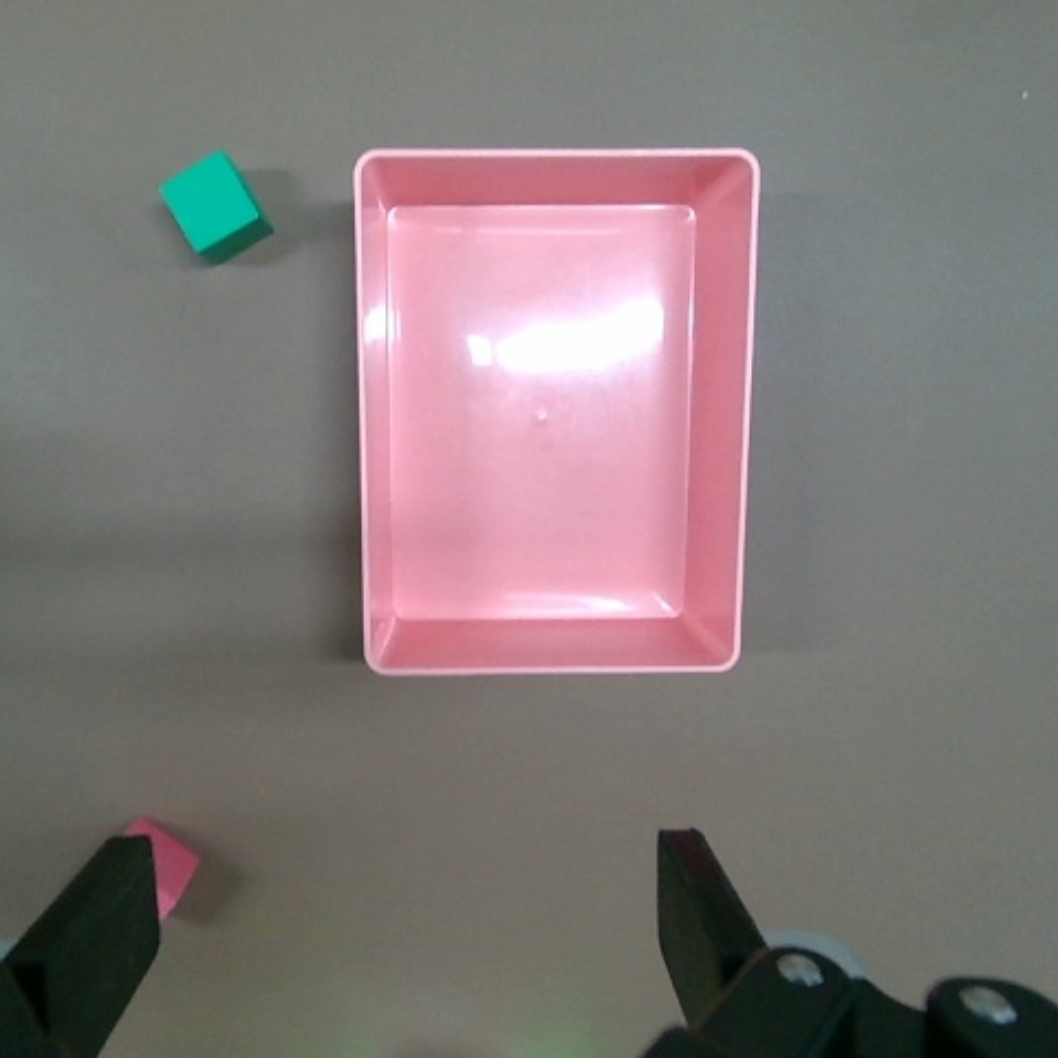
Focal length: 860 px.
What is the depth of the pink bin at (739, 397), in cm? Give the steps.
True span: about 32.4 cm
Opposite edges: (556, 153), (556, 671)
Apparent span = 671 - 153 = 518 px
Depth = focal length * true span / apparent span = 860 * 32.4 / 518 = 53.8 cm
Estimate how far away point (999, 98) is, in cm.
58.6
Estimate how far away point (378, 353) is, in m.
0.57
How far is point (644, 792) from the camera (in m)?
0.67
